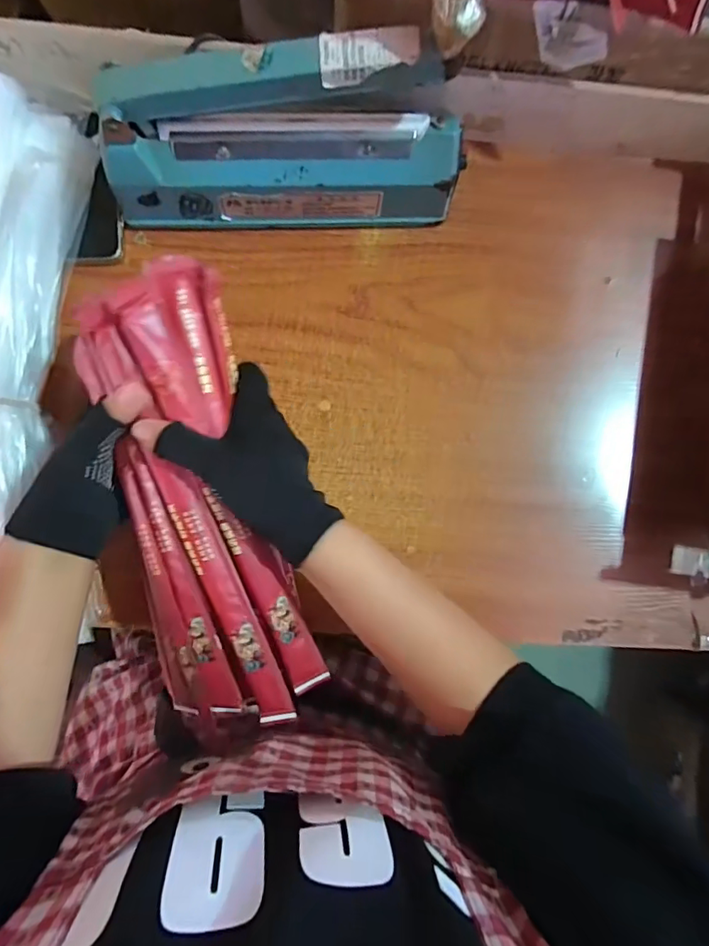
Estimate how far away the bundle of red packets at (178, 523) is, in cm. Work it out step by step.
Endpoints: (135, 276), (261, 724)
True size: about 33.6 cm
Apparent size = sqrt((261 - 135)^2 + (724 - 276)^2) = 465 px
Focal length: about 490 px
Depth = focal length * true size / apparent size = 490 * 33.6 / 465 = 35.4 cm
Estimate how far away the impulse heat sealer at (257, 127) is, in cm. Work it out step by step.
Endpoints: (101, 153), (462, 127)
True size: about 30.2 cm
Apparent size = sqrt((462 - 101)^2 + (153 - 127)^2) = 362 px
Depth = focal length * true size / apparent size = 490 * 30.2 / 362 = 40.9 cm
